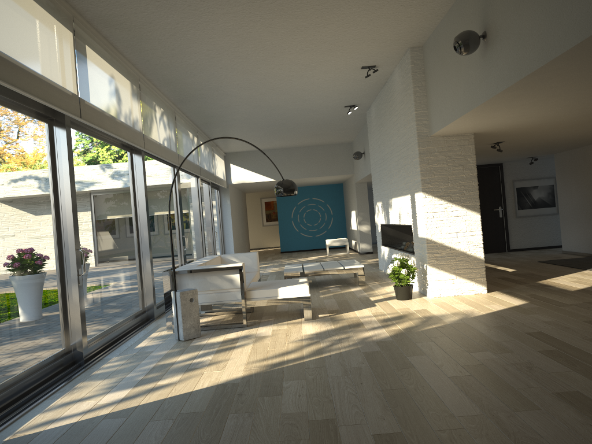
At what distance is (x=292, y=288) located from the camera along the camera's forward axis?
17.8 ft

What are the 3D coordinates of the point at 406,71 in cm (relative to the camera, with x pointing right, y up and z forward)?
(139, 181, 645)

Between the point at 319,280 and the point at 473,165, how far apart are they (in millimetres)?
3608

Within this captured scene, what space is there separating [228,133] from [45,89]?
23.9ft

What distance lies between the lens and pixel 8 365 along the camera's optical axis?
137 inches

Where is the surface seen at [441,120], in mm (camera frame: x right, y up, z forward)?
(1618, 1056, 5705)

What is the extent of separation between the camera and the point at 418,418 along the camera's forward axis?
264cm

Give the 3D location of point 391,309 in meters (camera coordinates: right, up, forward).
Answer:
(1.06, -1.04, 5.70)

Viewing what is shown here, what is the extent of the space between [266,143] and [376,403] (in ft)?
34.2

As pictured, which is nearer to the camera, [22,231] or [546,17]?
[546,17]

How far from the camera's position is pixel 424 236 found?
6.26 meters

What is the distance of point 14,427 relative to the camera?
2.98 metres

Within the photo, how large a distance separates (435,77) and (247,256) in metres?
3.53

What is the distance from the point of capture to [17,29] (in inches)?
137

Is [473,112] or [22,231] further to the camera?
[473,112]

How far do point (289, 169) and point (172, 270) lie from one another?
28.7 feet

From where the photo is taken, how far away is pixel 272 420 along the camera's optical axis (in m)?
2.78

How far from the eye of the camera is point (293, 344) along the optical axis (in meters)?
4.42

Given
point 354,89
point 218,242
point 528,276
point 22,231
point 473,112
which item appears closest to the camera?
point 22,231

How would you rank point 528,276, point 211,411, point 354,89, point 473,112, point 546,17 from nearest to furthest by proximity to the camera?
1. point 211,411
2. point 546,17
3. point 473,112
4. point 528,276
5. point 354,89

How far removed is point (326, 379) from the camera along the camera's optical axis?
340 cm

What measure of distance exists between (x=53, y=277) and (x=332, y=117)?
698cm
